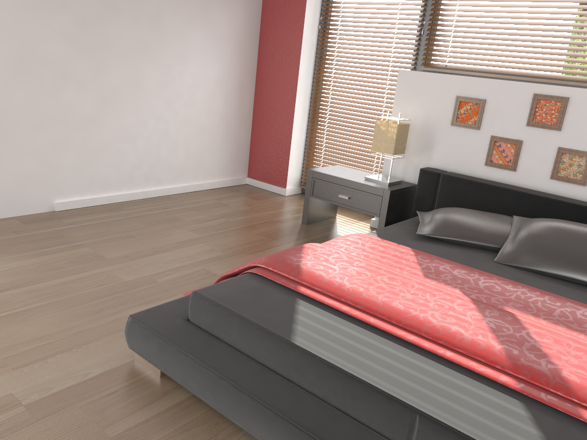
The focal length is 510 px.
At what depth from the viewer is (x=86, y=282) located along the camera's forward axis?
253 cm

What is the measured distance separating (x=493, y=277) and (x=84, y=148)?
2811 millimetres

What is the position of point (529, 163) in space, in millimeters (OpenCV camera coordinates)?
(1493, -354, 3217)

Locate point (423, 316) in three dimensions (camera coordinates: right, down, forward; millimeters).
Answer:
(447, 334, 1759)

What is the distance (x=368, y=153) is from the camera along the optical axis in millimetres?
4251

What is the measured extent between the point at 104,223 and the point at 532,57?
120 inches

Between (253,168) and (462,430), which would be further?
(253,168)

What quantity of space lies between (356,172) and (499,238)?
4.57 feet

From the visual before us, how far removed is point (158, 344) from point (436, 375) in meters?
0.94

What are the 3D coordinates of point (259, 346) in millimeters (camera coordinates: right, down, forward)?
(-111, 416, 1680)

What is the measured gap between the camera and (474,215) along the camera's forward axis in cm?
286

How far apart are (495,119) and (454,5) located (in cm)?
94

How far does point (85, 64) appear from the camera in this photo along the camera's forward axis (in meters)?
3.43

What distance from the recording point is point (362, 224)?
4057 mm

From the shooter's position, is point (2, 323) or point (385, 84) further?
point (385, 84)

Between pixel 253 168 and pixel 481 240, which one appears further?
pixel 253 168

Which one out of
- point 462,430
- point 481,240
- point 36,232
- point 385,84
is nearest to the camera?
point 462,430

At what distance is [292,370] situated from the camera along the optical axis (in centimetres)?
160

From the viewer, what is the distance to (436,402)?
4.54 feet

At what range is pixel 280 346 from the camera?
1.62 metres

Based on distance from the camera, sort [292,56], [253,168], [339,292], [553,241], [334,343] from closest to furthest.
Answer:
[334,343]
[339,292]
[553,241]
[292,56]
[253,168]

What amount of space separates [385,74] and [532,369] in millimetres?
3006

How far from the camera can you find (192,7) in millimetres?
3957
